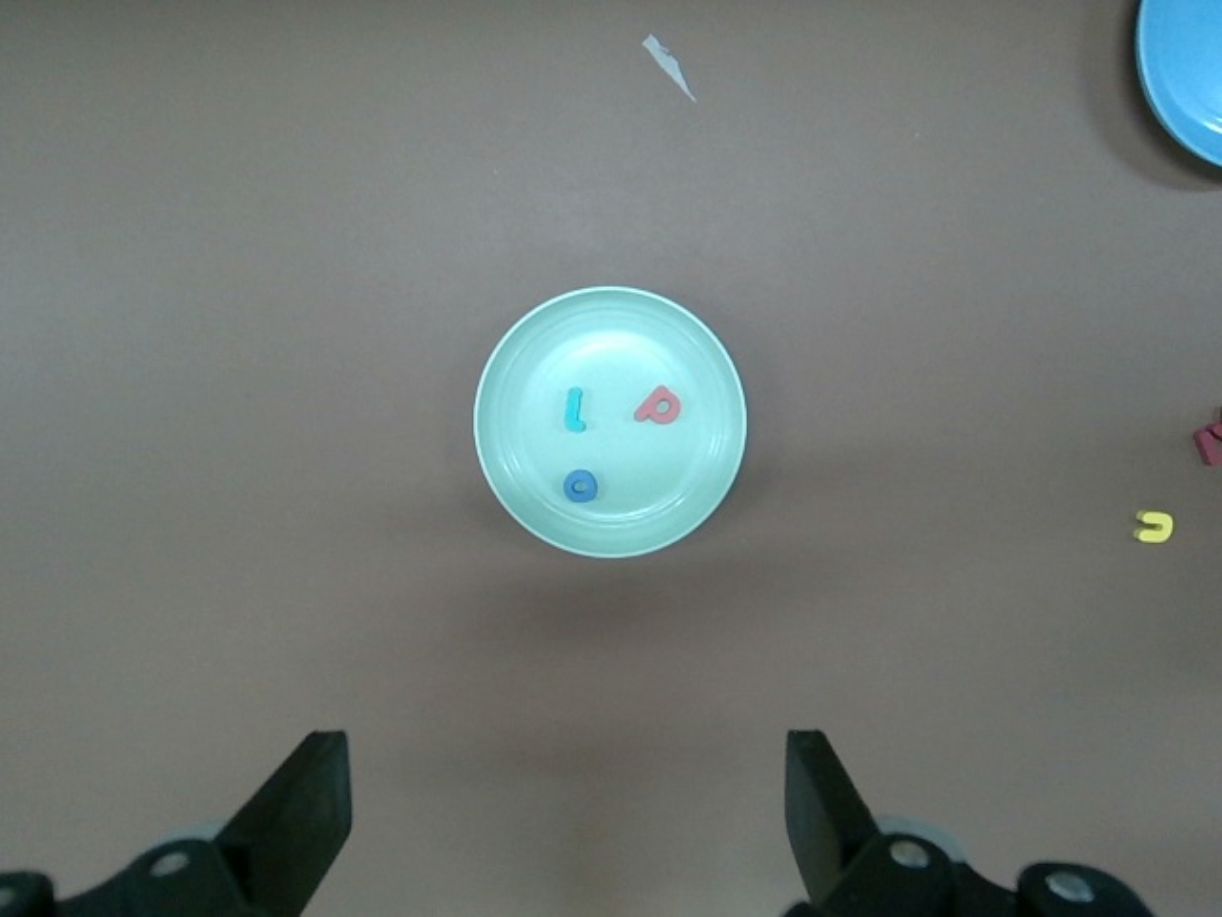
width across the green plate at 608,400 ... 20 centimeters
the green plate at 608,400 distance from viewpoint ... 55 centimeters
